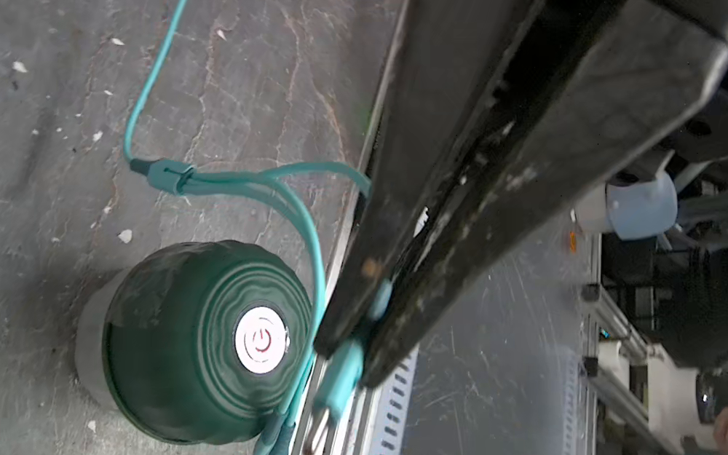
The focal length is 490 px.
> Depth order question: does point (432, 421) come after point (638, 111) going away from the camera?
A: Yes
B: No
A: Yes
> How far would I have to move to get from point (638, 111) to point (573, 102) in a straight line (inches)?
0.3 inches.
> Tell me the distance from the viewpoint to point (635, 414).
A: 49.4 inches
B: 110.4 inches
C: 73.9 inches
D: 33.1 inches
D: 33.1 inches
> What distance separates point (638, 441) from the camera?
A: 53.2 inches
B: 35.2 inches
B: 35.2 inches
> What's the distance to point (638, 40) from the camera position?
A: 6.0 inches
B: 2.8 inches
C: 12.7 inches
B: 2.8 inches
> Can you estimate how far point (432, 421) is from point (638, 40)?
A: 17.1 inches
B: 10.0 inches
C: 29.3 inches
A: 17.1 inches
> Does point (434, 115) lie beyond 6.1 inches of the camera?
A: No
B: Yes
A: No
